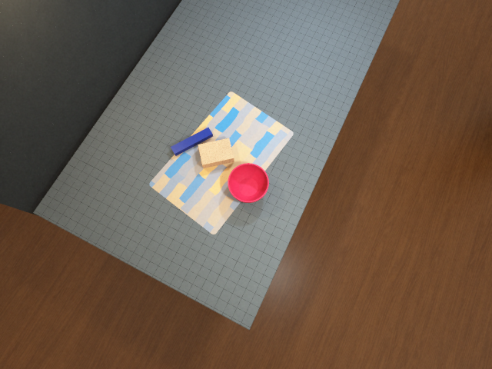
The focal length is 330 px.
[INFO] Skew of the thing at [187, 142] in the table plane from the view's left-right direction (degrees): 30
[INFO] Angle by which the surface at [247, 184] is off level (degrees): 0
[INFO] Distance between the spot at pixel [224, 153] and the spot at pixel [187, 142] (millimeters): 146
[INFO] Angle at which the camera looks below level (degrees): 73
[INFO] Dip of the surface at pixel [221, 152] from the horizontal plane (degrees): 0
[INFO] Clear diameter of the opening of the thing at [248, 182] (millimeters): 130
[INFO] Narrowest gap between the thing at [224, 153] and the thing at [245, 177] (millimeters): 42
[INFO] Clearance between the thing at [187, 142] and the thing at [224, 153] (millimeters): 18
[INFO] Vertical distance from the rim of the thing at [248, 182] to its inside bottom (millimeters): 55
